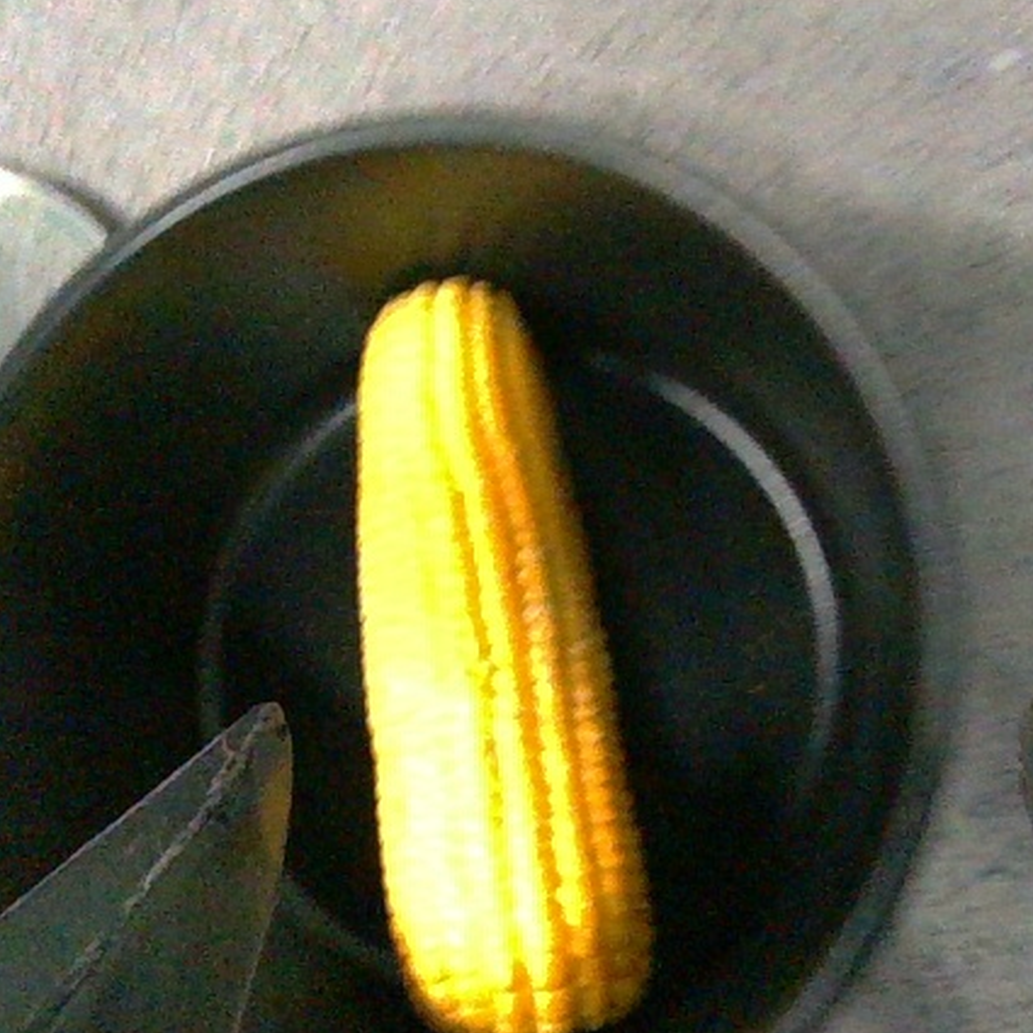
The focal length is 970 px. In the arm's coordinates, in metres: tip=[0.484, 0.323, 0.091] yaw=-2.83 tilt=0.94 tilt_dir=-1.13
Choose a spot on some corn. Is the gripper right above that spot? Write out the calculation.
Corn: pixel (514, 881)
Where the gripper would land: (697, 830)
Offset right in the picture ≈ -0.032 m
Offset up in the picture ≈ -0.012 m
Picture right, in the arm's axes = (cos(yaw), sin(yaw)) = (cos(-2.83), sin(-2.83)) = (-0.952, -0.307)
Picture up, in the arm's axes = (-sin(yaw), cos(yaw)) = (0.307, -0.952)
Move = offset right × picture right + offset up × picture up = -0.032 × (-0.952, -0.307) + (-0.012) × (0.307, -0.952) = (0.027, 0.021) m
Goal = tip + move = (0.484, 0.323) + (0.027, 0.021) = (0.511, 0.344) m
Length of the move = √(0.027² + 0.021²) = 0.034 m
Lined up (within 0.02 m)? 0.034 ≥ 0.02, so no
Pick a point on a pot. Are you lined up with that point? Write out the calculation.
Pot: pixel (805, 766)
Where the gripper would land: (697, 830)
Offset right in the picture ≈ 0.023 m
Offset up in the picture ≈ 0.013 m
Picture right, in the arm's axes = (cos(yaw), sin(yaw)) = (cos(-2.83), sin(-2.83)) = (-0.952, -0.307)
Picture up, in the arm's axes = (-sin(yaw), cos(yaw)) = (0.307, -0.952)
Move = offset right × picture right + offset up × picture up = 0.023 × (-0.952, -0.307) + 0.013 × (0.307, -0.952) = (-0.018, -0.019) m
Goal = tip + move = (0.484, 0.323) + (-0.018, -0.019) = (0.466, 0.304) m
Length of the move = √((-0.018)² + (-0.019)²) = 0.026 m
Lined up (within 0.02 m)? 0.026 ≥ 0.02, so no
